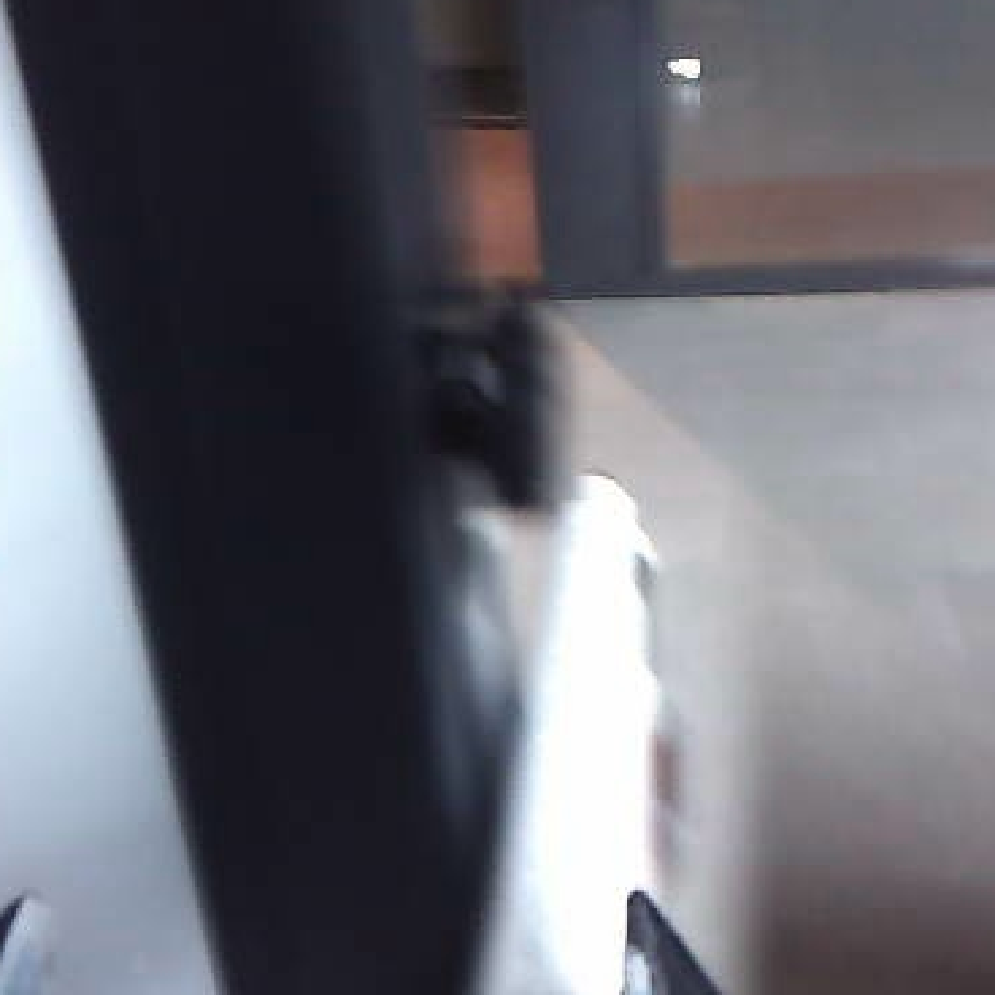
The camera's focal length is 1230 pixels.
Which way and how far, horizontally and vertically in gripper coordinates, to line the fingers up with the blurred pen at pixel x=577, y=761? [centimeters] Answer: right by 2.2 / down by 2.5
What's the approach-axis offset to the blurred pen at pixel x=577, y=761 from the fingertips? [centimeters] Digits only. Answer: 3.9
